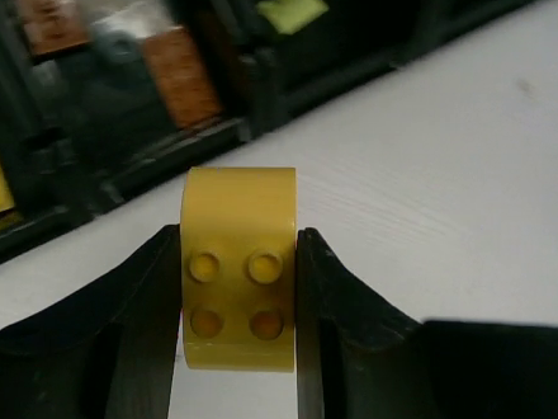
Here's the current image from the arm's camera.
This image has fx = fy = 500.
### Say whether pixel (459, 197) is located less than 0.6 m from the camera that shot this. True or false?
true

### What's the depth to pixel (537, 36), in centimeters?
41.9

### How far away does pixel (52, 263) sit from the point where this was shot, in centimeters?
32.6

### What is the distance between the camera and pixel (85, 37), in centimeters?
30.0

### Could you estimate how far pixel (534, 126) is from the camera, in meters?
0.431

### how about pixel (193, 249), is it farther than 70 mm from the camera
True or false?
true

